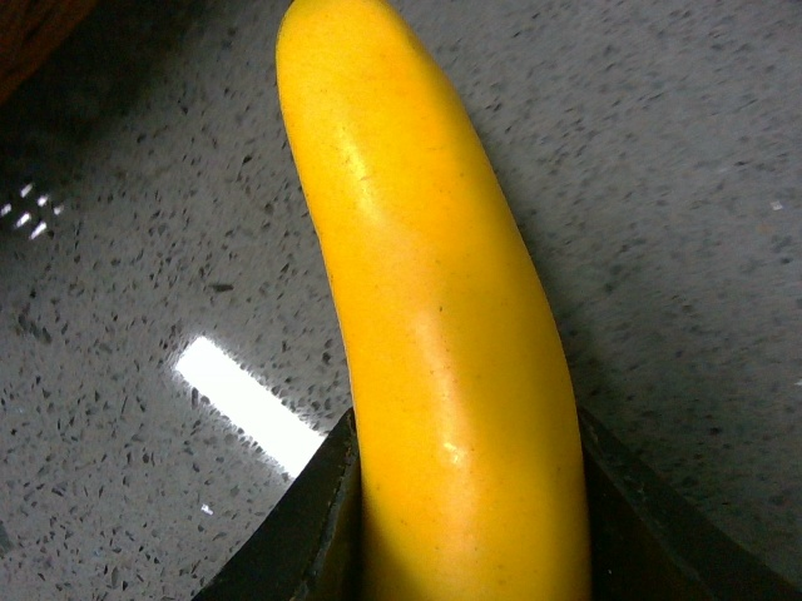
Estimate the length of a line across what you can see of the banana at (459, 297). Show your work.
Real span ≈ 3.6 cm
Edges: (339, 318), (540, 283)
Span in pixels = √((540 - 339)² + (318 - 283)²) = 204 px
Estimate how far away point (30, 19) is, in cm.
13.4
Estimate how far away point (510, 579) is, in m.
0.07
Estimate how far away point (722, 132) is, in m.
0.13
